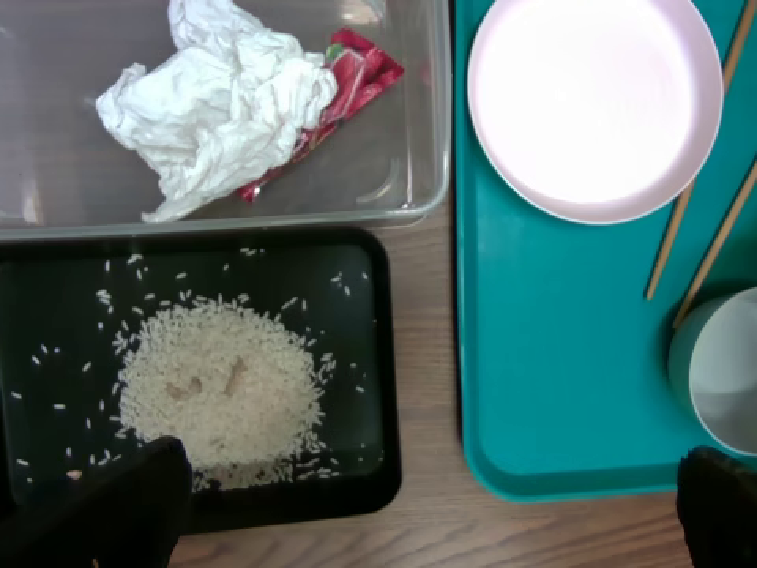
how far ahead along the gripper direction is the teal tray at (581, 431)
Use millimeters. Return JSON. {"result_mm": 230}
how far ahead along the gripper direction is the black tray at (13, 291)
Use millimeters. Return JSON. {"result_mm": 224}
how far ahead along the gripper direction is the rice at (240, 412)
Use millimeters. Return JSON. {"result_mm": 208}
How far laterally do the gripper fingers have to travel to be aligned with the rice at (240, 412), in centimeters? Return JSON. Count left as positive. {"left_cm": 13.6}
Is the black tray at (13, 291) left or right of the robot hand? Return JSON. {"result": "left"}
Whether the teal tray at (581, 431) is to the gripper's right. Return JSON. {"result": true}
